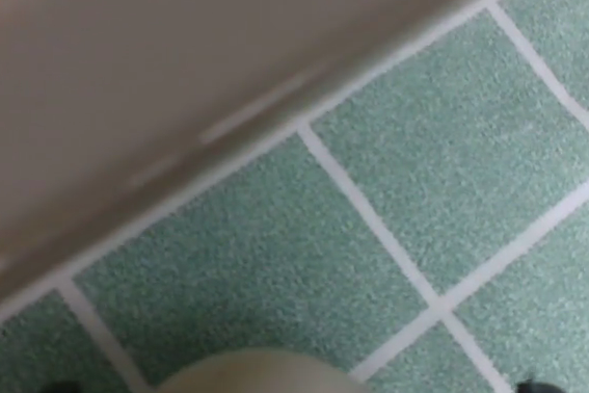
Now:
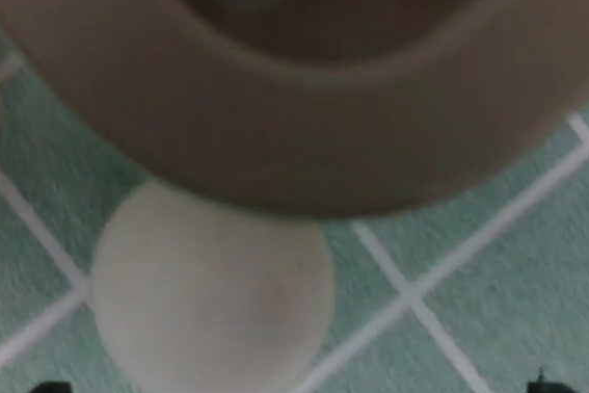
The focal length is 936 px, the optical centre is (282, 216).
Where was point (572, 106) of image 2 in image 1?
moved
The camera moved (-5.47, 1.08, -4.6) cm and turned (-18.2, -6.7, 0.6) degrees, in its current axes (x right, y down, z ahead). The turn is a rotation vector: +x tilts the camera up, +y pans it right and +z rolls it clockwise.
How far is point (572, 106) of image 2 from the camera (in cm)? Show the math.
In image 1: it moved, so can't triangulate
Estimated depth ≈ 9.0 cm
